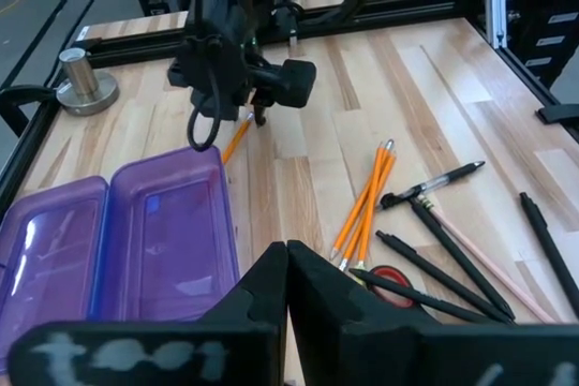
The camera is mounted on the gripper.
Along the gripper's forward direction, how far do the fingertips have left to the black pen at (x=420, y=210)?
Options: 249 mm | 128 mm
249 mm
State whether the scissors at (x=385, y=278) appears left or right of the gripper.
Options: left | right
right
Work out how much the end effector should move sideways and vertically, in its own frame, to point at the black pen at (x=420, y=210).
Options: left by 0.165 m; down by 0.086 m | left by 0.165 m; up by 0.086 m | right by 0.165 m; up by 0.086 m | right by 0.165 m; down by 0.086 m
right by 0.165 m; down by 0.086 m
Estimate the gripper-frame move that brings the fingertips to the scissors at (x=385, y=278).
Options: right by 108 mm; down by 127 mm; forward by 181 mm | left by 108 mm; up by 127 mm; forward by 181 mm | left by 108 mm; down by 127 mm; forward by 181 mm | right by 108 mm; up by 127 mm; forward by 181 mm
right by 108 mm; down by 127 mm; forward by 181 mm
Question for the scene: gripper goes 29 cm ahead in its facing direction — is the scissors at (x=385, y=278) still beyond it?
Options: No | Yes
No
